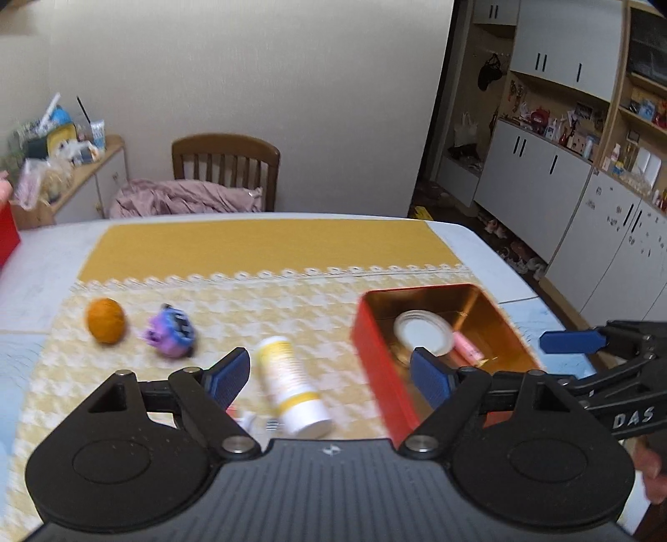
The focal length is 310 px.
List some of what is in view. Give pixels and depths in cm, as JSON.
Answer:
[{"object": "purple toy", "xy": [171, 336], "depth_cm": 29.8}, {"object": "orange ball", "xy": [105, 320], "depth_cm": 29.3}]

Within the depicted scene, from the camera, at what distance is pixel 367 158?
1.290m

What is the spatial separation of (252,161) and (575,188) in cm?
199.1

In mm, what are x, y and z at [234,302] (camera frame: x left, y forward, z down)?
(131, 409, 33)

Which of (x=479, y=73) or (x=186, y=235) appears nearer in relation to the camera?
(x=186, y=235)

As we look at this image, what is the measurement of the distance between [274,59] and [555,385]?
123.3 cm

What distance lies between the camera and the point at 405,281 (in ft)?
1.631

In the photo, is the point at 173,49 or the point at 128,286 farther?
the point at 173,49

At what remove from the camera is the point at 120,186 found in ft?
3.066

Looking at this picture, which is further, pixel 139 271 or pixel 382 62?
pixel 382 62

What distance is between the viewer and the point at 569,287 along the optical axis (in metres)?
1.691

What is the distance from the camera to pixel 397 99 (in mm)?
1147

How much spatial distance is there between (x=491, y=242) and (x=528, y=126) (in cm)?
109.6

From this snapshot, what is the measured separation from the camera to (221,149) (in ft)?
3.386

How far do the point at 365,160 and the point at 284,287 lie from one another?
3.356 ft

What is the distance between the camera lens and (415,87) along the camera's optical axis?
1124 mm

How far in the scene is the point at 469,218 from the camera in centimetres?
262.9

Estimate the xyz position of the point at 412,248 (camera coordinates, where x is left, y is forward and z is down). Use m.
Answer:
(-0.156, 0.581, -0.056)
